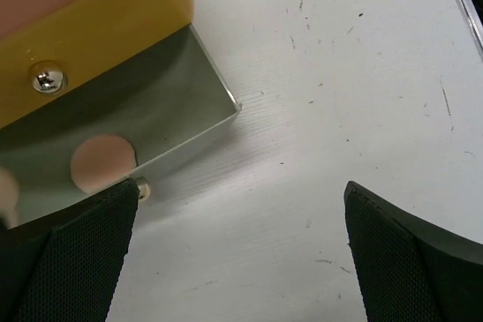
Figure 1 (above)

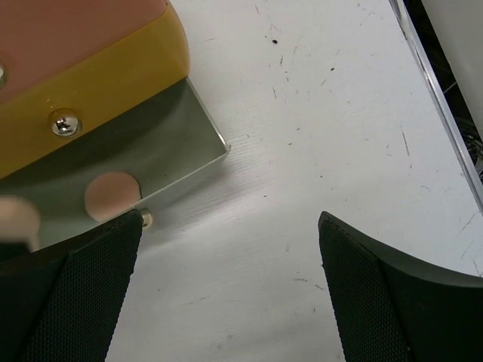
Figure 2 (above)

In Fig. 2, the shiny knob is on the left.
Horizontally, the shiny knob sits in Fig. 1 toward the left.
